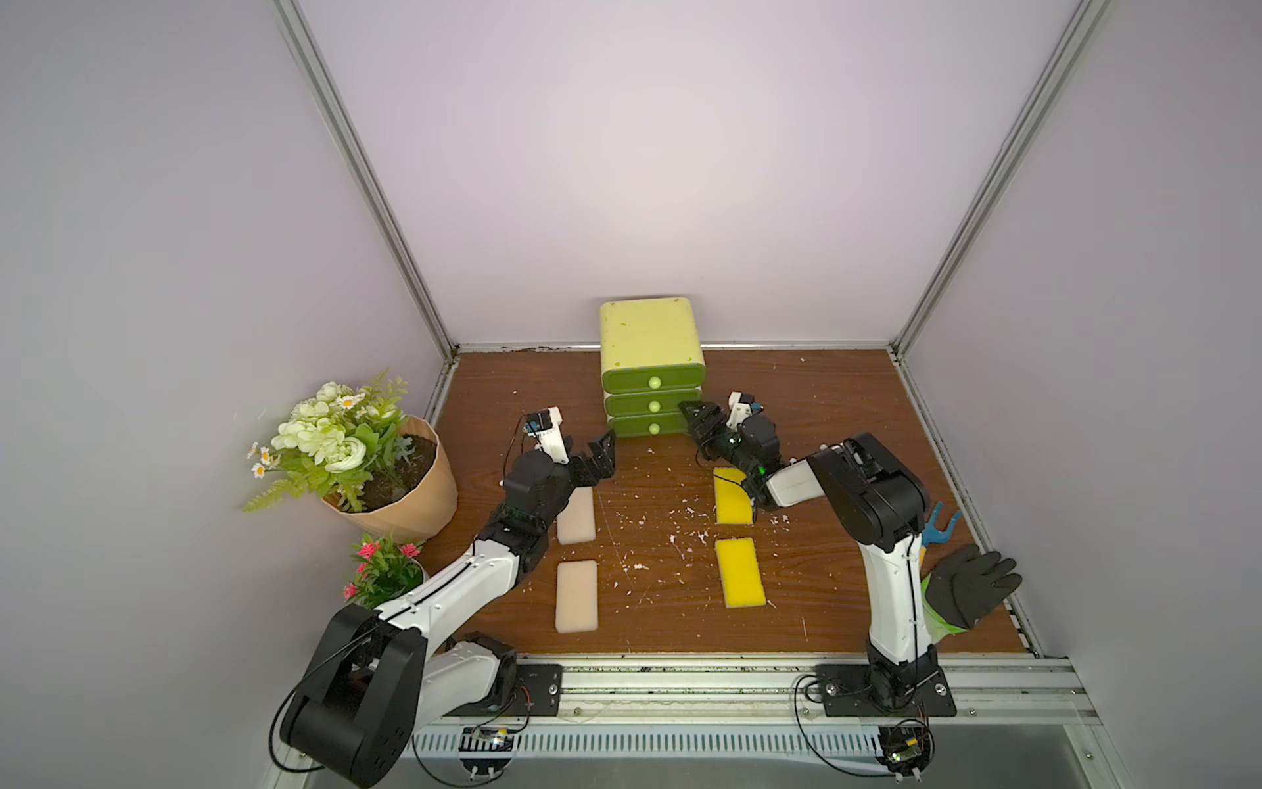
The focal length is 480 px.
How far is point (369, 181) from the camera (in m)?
0.902
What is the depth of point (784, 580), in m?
0.861
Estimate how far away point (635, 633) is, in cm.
80.8
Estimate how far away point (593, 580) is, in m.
0.842
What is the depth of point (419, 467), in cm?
87.8
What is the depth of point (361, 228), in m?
0.957
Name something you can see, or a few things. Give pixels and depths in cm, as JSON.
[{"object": "tan paper flower pot", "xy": [427, 509], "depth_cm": 79.2}, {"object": "aluminium front rail", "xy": [601, 693], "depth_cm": 76.3}, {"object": "white flower bouquet", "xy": [332, 442], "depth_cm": 66.9}]
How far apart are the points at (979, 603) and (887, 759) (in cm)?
30.6
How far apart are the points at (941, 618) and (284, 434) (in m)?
1.062
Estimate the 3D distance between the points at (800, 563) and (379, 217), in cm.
105.7
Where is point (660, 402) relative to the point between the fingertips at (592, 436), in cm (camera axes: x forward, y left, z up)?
12.2, -12.5, 5.8
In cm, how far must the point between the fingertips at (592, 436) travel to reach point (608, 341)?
20.2
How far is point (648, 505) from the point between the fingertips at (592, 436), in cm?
21.2
